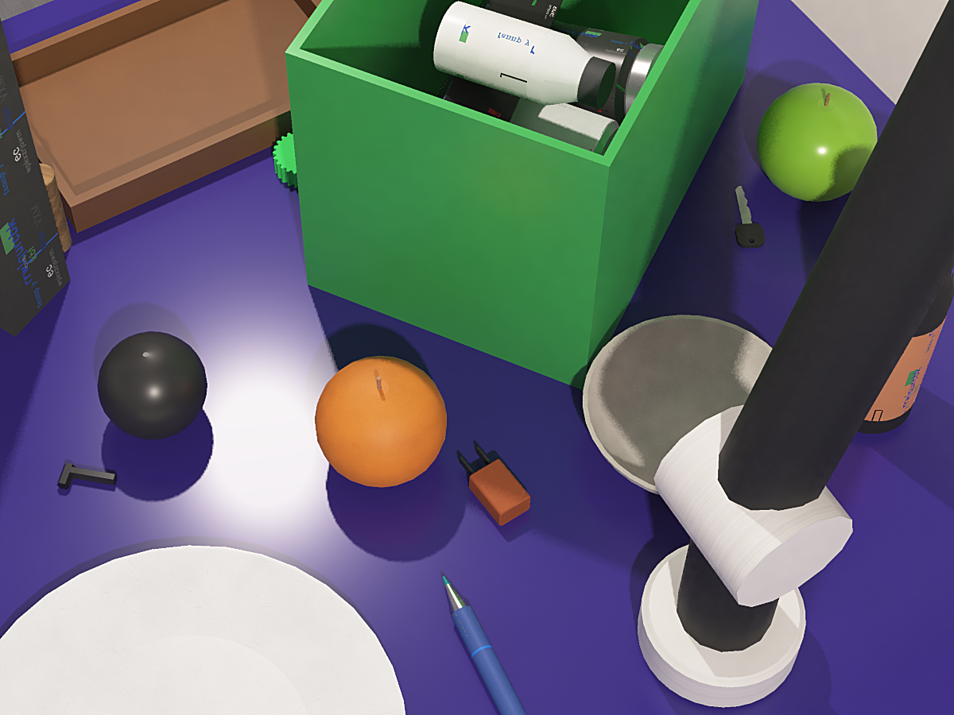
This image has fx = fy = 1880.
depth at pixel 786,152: 125.4 cm
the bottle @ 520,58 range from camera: 115.7 cm
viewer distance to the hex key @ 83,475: 115.9 cm
